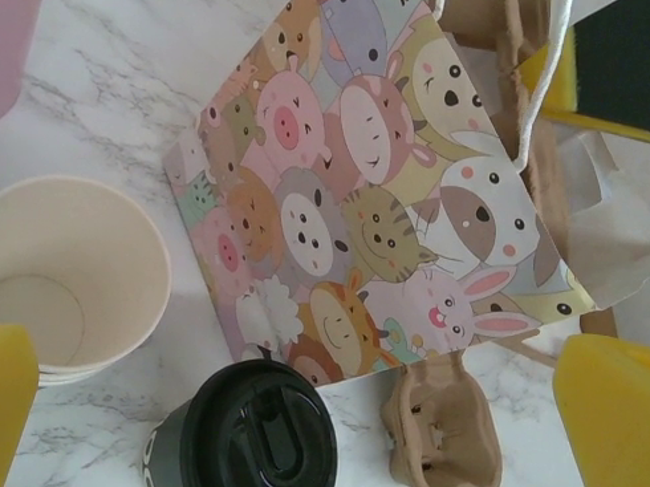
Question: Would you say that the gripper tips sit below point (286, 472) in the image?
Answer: No.

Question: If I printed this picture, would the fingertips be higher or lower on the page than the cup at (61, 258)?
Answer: Lower.

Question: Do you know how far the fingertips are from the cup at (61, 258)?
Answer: 233 mm.

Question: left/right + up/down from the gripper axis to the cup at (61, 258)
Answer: Left: 132 mm and down: 100 mm.

